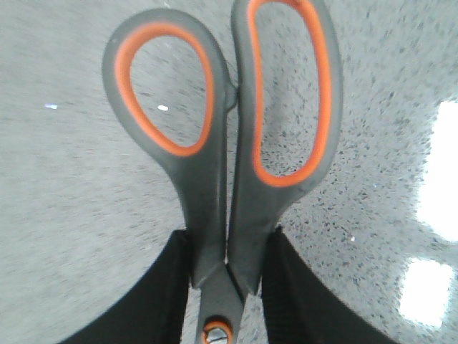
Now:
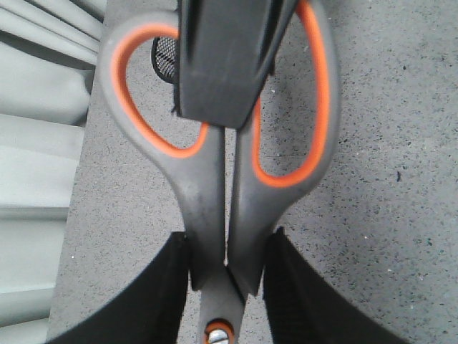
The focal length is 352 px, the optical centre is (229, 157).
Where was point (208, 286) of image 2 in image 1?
moved
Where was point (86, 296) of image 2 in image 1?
[33, 17]
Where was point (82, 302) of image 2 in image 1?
[26, 27]
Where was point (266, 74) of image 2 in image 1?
moved
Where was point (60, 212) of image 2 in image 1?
out of view
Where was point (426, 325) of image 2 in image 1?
out of view
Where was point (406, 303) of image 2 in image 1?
out of view
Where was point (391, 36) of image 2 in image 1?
out of view
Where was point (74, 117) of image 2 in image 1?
out of view
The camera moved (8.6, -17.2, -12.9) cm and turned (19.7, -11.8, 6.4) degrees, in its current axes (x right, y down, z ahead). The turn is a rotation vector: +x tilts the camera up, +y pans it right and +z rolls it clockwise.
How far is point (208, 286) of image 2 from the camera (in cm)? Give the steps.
Same point in image 1: it moved, so can't triangulate
Depth ≈ 11.1 cm
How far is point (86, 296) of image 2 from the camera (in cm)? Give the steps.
Same point in image 1: (33, 17)
Lens distortion: small
With the camera's turn undone = (33, 17) rotated by (-19.7, 11.8, -6.4) degrees = (122, 166)
Disparity in y = 166 − 296 = -130 px
Pixels from centre = 166 − 157 = 9 px
Depth = (focal length × move down − pixels from centre × move ahead) ÷ disparity = (352 × (-17.2) − 9 × (-12.9)) ÷ (-130) = (-6054.4 − (-116.1)) ÷ (-130) = -5938.3 ÷ (-130) = 45.7 cm
